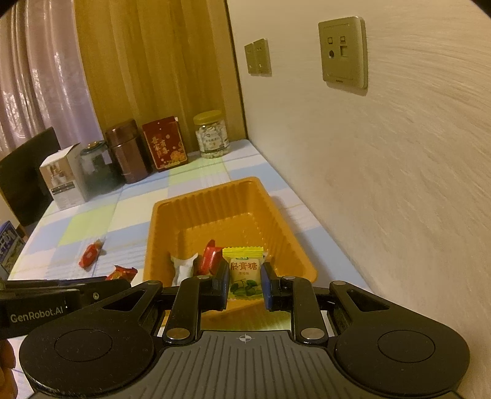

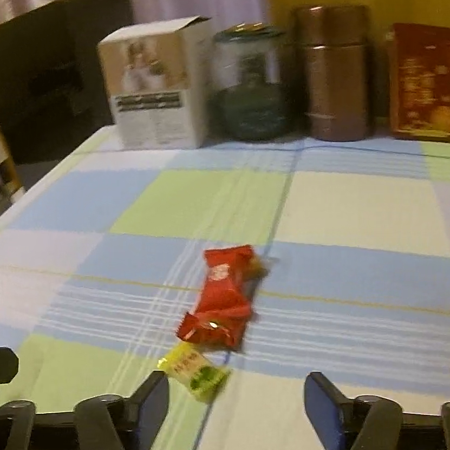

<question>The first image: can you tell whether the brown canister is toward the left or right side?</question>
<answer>left</answer>
